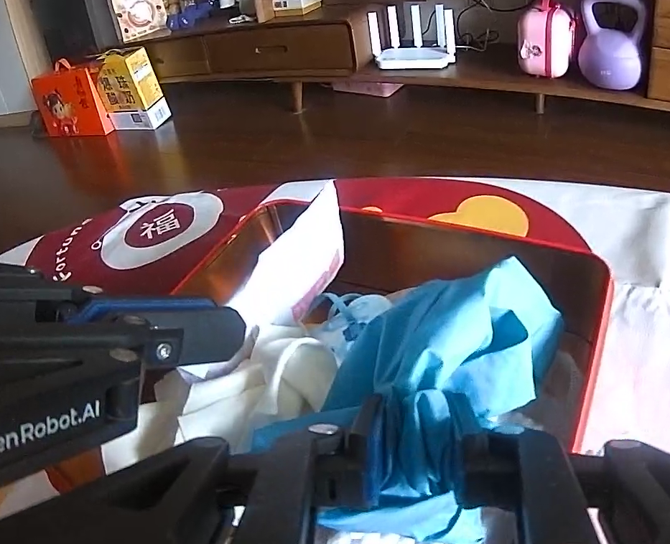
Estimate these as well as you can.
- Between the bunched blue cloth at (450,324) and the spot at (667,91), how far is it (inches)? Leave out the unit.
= 52.7
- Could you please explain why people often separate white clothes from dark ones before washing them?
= They do so because dye from dark clothes can run and stain the white ones.
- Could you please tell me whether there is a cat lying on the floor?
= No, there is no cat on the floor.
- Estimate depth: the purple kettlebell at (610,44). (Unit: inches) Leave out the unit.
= 44.6
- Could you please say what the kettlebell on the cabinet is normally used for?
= Strength training and exercise.
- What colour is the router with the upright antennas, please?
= The router is white.
